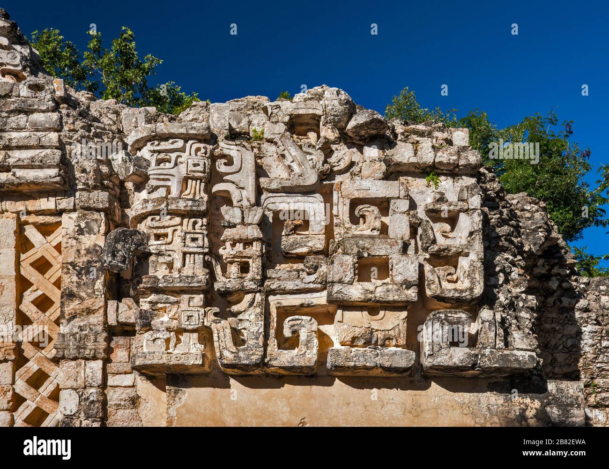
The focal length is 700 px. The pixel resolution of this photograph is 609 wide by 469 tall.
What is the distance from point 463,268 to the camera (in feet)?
23.0

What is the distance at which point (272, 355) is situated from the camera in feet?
22.1

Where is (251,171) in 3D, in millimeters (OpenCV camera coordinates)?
(-558, -669, 7375)

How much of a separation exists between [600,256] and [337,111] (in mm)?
7192

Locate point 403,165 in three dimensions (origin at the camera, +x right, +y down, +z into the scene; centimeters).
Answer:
(106, -74, 744)

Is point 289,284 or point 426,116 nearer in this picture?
point 289,284

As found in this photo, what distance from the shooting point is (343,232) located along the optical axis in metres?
7.21

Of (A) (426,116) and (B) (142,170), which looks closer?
(B) (142,170)

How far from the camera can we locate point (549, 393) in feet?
22.5

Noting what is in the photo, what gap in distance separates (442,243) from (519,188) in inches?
230

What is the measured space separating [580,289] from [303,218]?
3.94 meters

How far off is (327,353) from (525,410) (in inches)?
80.0

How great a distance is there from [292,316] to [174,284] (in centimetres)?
120

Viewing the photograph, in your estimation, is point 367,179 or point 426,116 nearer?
point 367,179

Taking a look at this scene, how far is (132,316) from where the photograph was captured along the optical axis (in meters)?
7.05

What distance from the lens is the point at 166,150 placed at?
7.36 metres

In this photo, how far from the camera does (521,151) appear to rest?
11.8 metres

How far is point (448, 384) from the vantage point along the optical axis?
6.98m

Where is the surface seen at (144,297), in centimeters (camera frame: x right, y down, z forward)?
(-161, 64, 703)

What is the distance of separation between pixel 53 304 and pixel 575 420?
539 cm

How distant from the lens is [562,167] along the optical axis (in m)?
12.7
